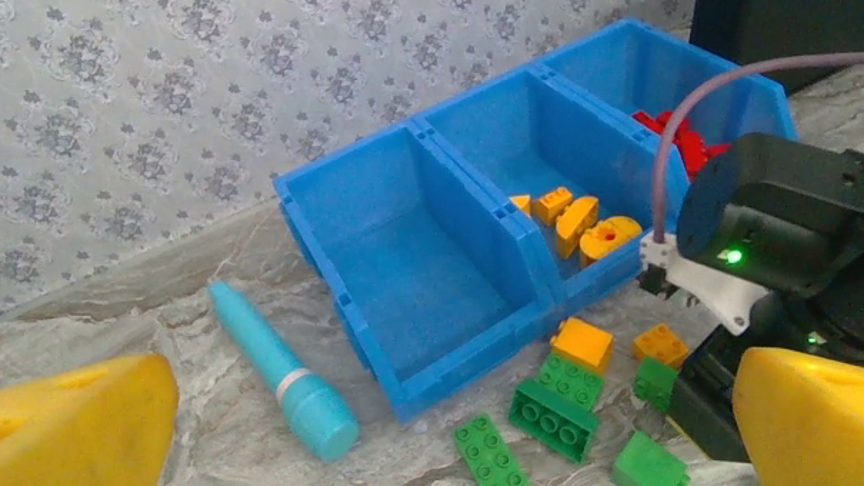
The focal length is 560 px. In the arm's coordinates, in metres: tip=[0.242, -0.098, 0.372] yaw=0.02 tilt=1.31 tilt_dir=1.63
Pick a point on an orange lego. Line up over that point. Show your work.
Orange lego: pixel (581, 343)
Going straight down, the gripper lands: below the picture
Error right in the picture ≈ 0.062 m
Error up in the picture ≈ 0.208 m
Picture right, in the arm's axes = (cos(yaw), sin(yaw)) = (cos(0.02), sin(0.02)) = (1.000, 0.020)
Picture up, in the arm's axes = (-sin(yaw), cos(yaw)) = (-0.020, 1.000)
Move = error right · picture right + error up · picture up = 0.062 · (1.000, 0.020) + 0.208 · (-0.020, 1.000) = (0.058, 0.209) m
New position = tip + move = (0.242, -0.098) + (0.058, 0.209) = (0.300, 0.111) m
Distance to move = √(0.058² + 0.209²) = 0.217 m
Lined up before moving (within 0.02 m)? 0.217 ≥ 0.02, so no
